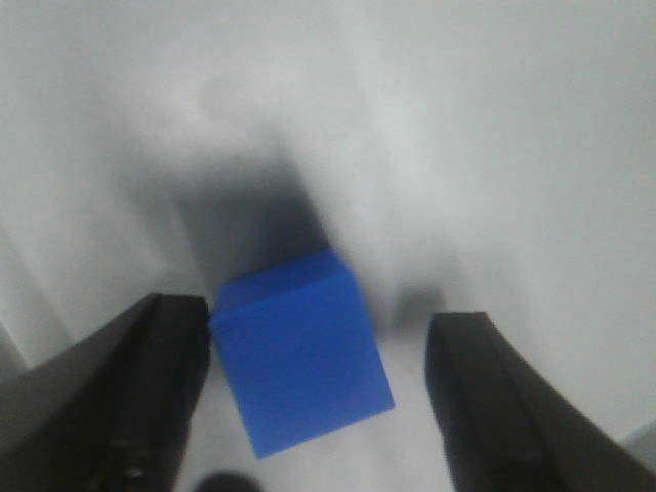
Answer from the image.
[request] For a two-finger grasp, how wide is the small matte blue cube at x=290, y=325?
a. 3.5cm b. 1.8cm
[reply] a.
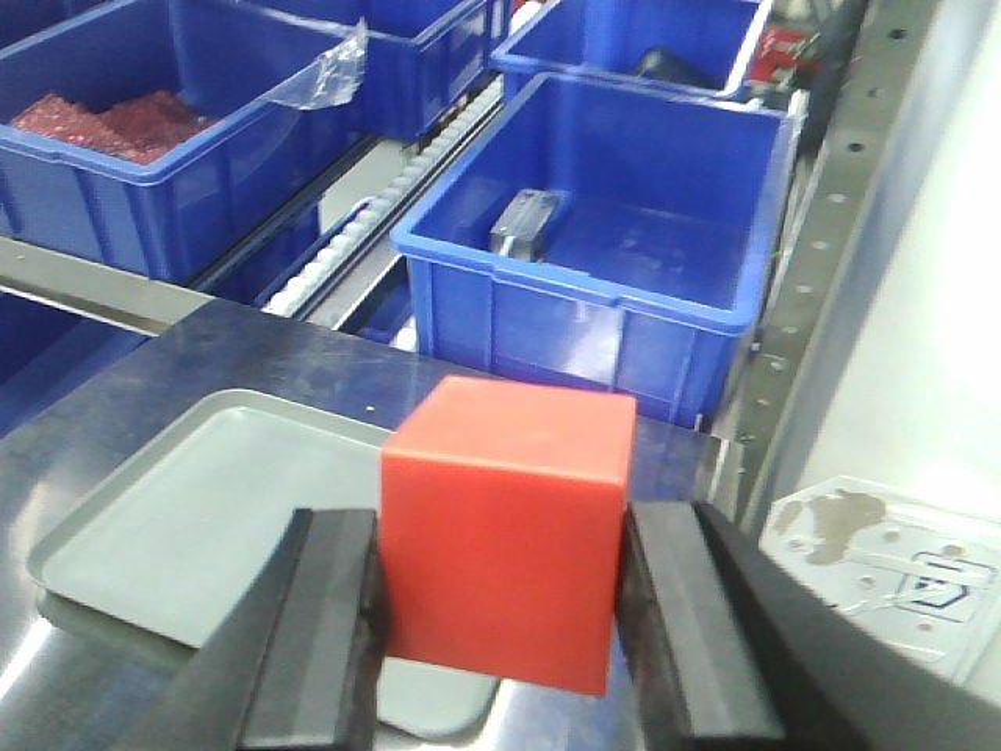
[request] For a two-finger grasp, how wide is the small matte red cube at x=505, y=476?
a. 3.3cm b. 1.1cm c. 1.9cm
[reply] a.
